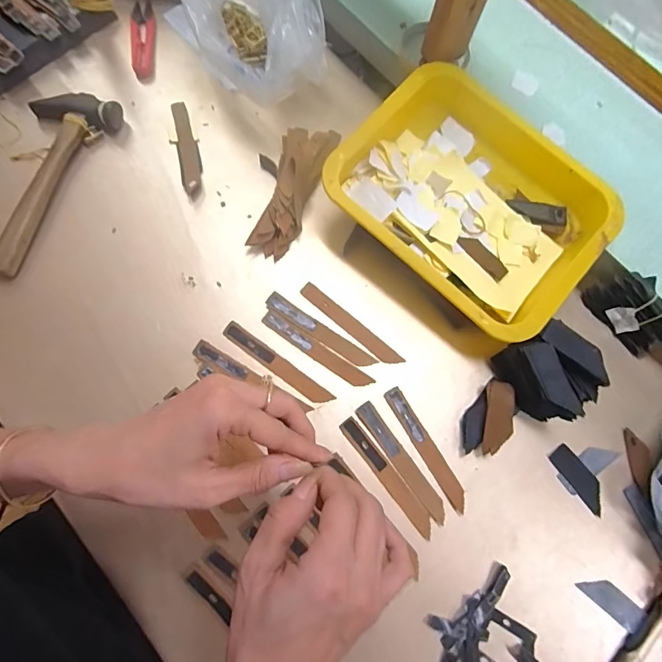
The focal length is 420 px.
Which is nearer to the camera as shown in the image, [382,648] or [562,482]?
[382,648]

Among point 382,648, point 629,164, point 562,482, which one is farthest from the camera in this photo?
point 629,164

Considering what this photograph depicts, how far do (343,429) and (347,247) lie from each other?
0.19m

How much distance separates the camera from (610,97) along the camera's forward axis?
499 mm

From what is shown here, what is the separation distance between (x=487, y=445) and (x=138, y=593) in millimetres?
329

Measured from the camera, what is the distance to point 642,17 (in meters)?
0.47

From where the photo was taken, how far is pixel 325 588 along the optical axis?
20.5cm

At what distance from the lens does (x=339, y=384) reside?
0.41 meters

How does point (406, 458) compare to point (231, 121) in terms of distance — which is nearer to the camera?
point (406, 458)

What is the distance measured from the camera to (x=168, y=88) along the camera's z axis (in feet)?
1.63

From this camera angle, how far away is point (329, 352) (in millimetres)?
423

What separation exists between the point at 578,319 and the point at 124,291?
1.591 feet

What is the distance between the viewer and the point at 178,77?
499 millimetres

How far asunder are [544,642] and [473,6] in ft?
1.95

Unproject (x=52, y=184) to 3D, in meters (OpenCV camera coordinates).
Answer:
(-0.291, -0.153, 0.444)

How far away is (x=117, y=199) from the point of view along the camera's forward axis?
450 mm

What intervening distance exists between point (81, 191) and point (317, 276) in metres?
0.27

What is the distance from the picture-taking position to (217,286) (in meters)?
0.44

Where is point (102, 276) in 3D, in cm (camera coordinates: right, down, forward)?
(-23.5, -5.7, 43.7)

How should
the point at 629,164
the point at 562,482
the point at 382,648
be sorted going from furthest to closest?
the point at 629,164 → the point at 562,482 → the point at 382,648

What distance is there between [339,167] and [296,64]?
13.1 cm

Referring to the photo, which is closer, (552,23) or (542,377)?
(542,377)

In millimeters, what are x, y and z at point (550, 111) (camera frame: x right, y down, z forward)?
(252, -253, 489)
